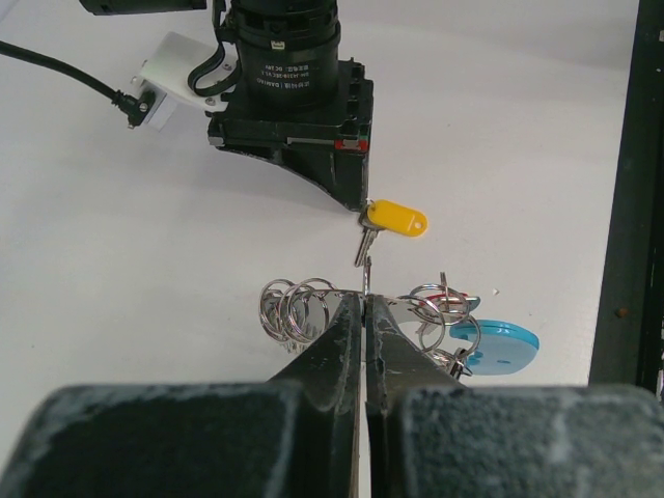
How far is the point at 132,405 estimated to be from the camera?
0.034m

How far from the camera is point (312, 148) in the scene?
27.5 centimetres

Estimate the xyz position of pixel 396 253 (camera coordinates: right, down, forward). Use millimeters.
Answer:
(50, 4, 341)

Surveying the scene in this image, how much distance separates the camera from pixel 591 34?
0.392 meters

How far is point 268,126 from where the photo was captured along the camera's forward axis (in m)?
0.268

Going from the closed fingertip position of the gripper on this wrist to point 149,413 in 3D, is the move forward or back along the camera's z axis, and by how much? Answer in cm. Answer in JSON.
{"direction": "back", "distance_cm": 11.5}

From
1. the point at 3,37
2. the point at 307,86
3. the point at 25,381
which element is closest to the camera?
the point at 307,86

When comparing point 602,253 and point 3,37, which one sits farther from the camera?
point 3,37

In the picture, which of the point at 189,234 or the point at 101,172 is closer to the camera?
the point at 189,234

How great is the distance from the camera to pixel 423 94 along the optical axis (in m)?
0.399

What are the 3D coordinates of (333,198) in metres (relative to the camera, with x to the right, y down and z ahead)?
(0.002, -0.042, 0.374)

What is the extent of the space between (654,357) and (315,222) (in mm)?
260

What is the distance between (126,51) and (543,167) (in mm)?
445

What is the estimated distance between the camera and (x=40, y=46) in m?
0.530

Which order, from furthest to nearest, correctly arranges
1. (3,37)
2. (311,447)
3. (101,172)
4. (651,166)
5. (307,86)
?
(3,37)
(101,172)
(651,166)
(307,86)
(311,447)

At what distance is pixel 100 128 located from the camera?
1.513ft

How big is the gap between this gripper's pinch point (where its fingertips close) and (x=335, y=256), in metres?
0.203

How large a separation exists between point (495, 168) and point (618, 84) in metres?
0.138

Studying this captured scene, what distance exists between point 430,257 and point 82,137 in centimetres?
36.1

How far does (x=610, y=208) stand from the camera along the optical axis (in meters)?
0.323

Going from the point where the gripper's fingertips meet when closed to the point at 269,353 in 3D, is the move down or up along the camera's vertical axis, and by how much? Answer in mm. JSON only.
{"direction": "down", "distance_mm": 57}

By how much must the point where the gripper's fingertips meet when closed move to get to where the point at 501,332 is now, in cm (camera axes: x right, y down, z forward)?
(6.5, 1.9, 4.4)

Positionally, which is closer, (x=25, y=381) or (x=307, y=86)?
(x=307, y=86)

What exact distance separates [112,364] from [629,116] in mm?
461

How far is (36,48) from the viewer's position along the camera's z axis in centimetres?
53.0

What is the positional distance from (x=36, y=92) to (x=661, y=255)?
0.607m

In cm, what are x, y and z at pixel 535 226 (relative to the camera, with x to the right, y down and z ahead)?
(15.5, -1.7, 32.8)
